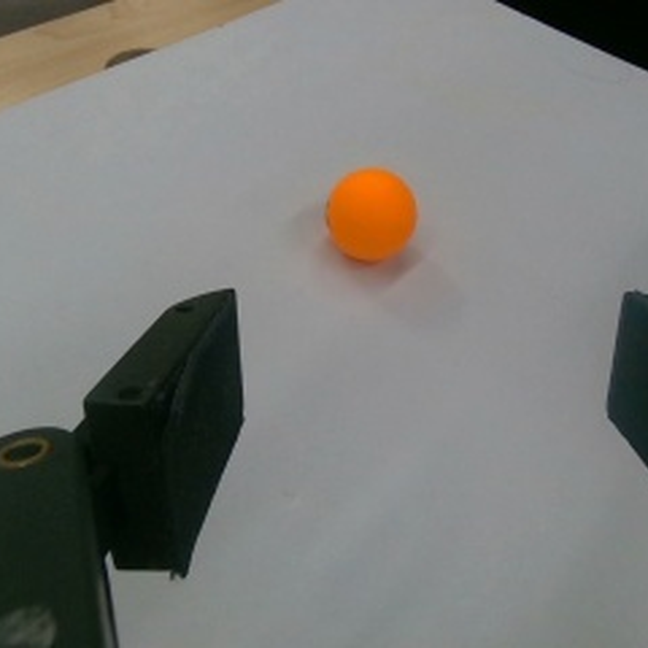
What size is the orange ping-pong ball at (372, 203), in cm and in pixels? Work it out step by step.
Real span ≈ 3.9 cm
Edge pixels: (372, 168), (372, 260)
Apparent span = 260 − 168 = 92 px
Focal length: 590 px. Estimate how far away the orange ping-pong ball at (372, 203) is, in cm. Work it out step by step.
Distance = focal length × real span ÷ apparent span = 590 × 3.9 ÷ 92 = 25.0 cm
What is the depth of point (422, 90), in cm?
36.5
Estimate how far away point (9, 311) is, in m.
0.23
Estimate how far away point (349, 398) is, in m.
0.23
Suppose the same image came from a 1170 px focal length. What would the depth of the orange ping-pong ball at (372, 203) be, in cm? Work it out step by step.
Distance = focal length × real span ÷ apparent span = 1170 × 3.9 ÷ 92 = 49.6 cm
